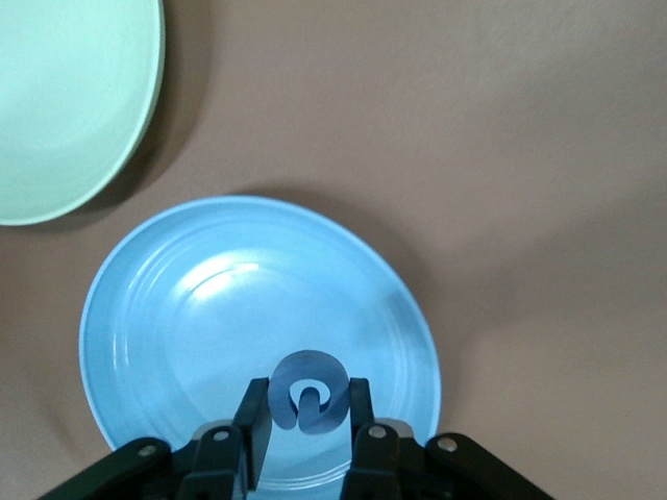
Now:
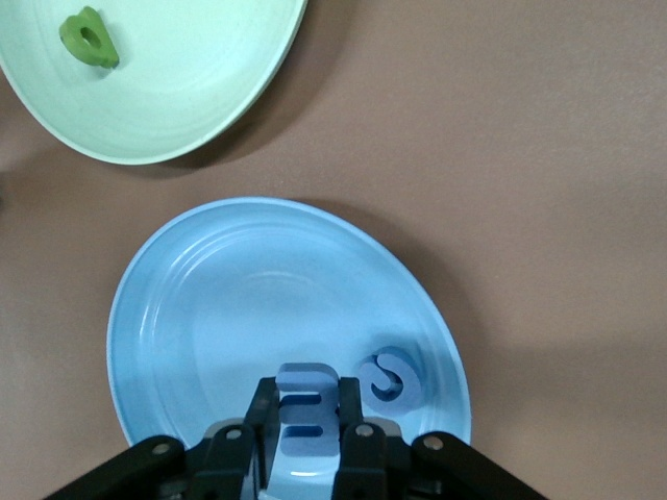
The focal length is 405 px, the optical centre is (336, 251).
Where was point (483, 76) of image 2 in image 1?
[337, 41]
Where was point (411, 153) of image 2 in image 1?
[302, 125]
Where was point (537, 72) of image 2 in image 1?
[379, 24]
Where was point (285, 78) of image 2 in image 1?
[170, 96]
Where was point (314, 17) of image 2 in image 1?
[177, 34]
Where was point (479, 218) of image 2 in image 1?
[377, 160]
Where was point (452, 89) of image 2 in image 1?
[316, 59]
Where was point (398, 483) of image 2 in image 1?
on the gripper
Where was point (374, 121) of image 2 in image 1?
[261, 108]
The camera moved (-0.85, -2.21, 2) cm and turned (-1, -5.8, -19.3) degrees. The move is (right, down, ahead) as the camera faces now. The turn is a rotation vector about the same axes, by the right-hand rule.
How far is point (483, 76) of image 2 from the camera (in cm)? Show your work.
In image 1: (337, 41)
Lens distortion: small
Without the rotation = (337, 41) rotated by (1, 5.8, 19.3) degrees = (450, 48)
Shift in x = 450 − 483 = -33 px
Pixels from centre = 450 − 336 = 114 px
Depth = (focal length × move right − pixels from centre × move ahead) / shift = (405 × (-0.85) − 114 × 2) / (-33) = (-344.25 − 228) / (-33) = -572.25 / (-33) = 17.3 cm
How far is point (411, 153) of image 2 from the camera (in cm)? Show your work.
In image 1: (302, 125)
Lens distortion: small
Without the rotation = (302, 125) rotated by (1, 5.8, 19.3) degrees = (387, 120)
Shift in y = 120 − 153 = -33 px
Pixels from centre = 120 − 251 = -131 px
Depth = (focal length × move down − pixels from centre × move ahead) / shift = (405 × (-2.21) − (-131) × 2) / (-33) = (-895.05 − (-262)) / (-33) = -633.05 / (-33) = 19.2 cm
